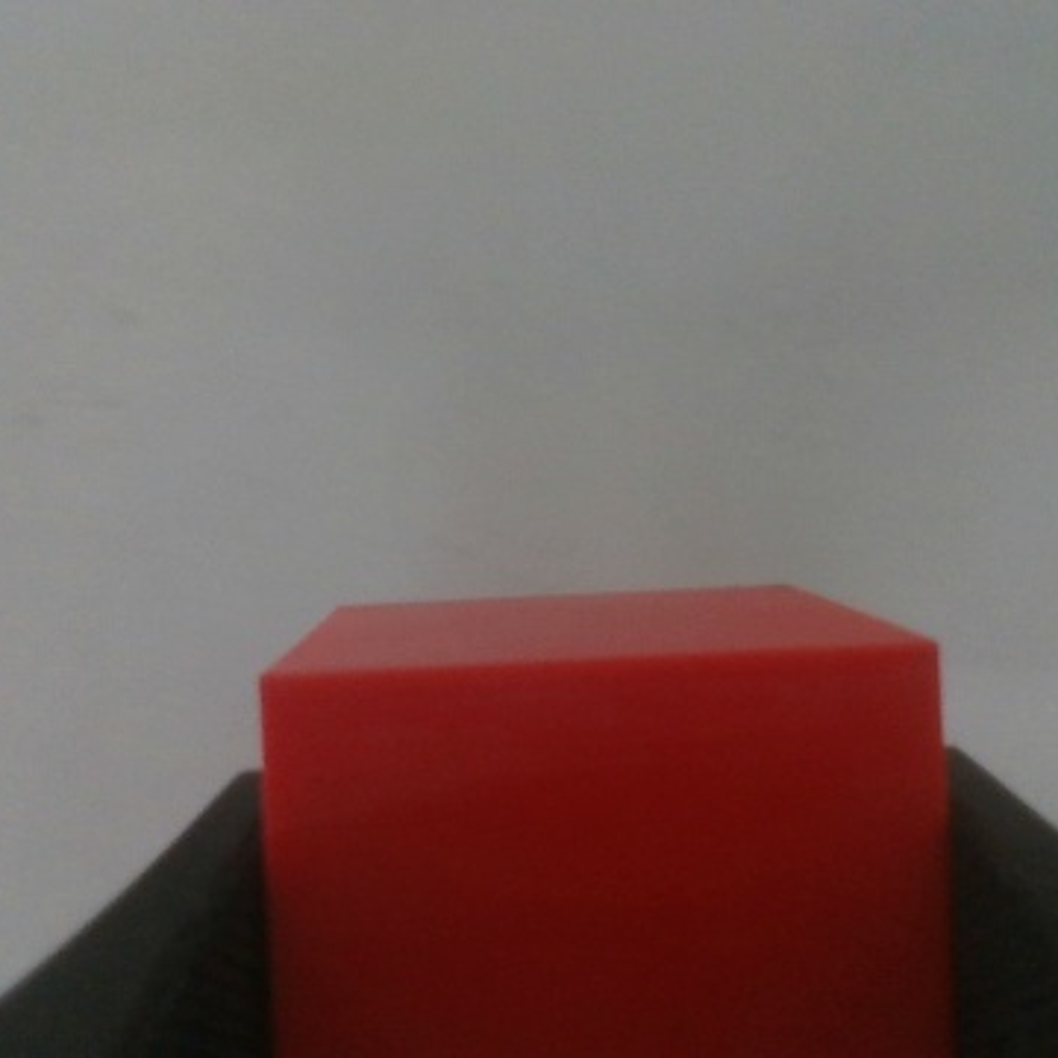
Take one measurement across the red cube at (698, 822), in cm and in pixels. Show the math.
True span ≈ 5.3 cm
Endpoints: (265, 822), (944, 822)
Span in the image = 944 - 265 = 679 px
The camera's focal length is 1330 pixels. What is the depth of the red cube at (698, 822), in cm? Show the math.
Depth = focal length × true span / span in the image = 1330 × 5.3 / 679 = 10.4 cm
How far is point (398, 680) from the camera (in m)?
0.103
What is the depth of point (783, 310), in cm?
19.6
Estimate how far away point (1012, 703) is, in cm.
19.5
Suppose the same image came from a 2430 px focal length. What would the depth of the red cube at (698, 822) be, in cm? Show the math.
Depth = focal length × true span / span in the image = 2430 × 5.3 / 679 = 19.0 cm
